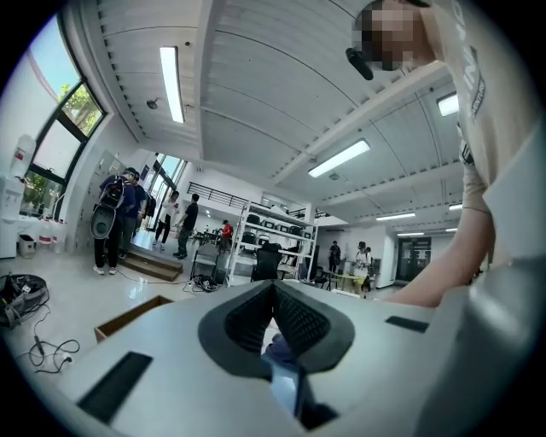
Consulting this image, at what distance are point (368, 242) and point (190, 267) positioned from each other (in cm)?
630.0

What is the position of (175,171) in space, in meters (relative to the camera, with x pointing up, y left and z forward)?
(2.136, 4.449, 4.924)

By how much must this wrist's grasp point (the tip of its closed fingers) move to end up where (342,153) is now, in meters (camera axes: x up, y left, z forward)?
(0.971, -1.000, 1.480)

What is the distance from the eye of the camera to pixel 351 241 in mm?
4932

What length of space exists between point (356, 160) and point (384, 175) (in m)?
0.83

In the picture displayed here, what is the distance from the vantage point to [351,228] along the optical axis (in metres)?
5.06

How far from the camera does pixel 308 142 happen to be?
1.99 meters

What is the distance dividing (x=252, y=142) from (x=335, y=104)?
1563mm

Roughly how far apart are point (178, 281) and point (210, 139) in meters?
2.91

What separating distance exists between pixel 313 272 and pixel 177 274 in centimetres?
347.1

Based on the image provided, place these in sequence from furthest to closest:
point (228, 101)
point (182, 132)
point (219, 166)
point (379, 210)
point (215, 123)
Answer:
point (379, 210) > point (219, 166) > point (182, 132) > point (215, 123) > point (228, 101)

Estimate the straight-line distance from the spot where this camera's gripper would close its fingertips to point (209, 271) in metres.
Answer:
3.21

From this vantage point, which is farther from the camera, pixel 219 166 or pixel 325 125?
pixel 219 166

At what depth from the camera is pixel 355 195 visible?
10.187 ft

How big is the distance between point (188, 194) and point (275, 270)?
5255 millimetres

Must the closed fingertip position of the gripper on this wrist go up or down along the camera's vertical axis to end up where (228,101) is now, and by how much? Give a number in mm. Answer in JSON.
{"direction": "up", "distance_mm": 1748}

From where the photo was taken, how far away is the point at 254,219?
2.83m

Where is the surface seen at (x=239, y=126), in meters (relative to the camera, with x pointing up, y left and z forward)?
(1.570, 0.563, 1.919)

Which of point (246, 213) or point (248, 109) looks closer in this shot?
point (248, 109)

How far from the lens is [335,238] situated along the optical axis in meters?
5.43

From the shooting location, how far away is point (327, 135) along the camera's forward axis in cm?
165.4

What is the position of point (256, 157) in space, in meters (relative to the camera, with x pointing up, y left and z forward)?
(1.341, 0.347, 2.708)

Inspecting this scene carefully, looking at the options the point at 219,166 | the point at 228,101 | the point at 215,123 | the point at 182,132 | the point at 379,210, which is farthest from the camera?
the point at 379,210

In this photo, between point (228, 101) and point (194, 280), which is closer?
point (228, 101)

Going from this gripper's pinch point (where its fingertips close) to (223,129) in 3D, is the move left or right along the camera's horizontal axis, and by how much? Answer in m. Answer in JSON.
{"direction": "left", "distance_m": 0.885}

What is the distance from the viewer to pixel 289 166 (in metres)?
2.68

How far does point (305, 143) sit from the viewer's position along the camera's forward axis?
6.683 feet
